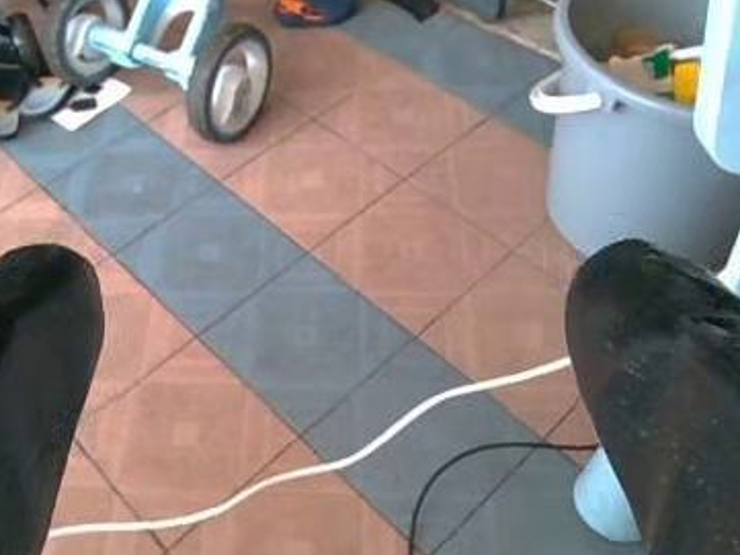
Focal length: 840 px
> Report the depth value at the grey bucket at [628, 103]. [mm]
855
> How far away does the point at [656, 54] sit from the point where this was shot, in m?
1.059
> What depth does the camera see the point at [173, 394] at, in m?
0.981
